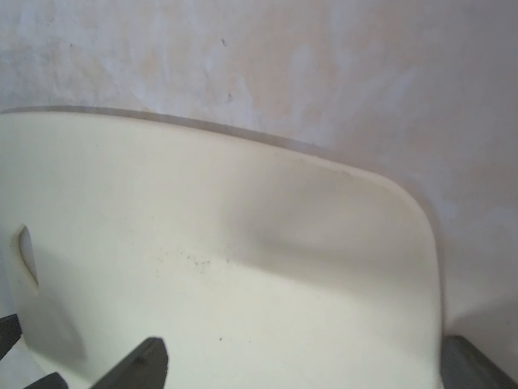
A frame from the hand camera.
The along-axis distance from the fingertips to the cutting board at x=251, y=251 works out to 3 cm.
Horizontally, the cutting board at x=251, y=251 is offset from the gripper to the left.
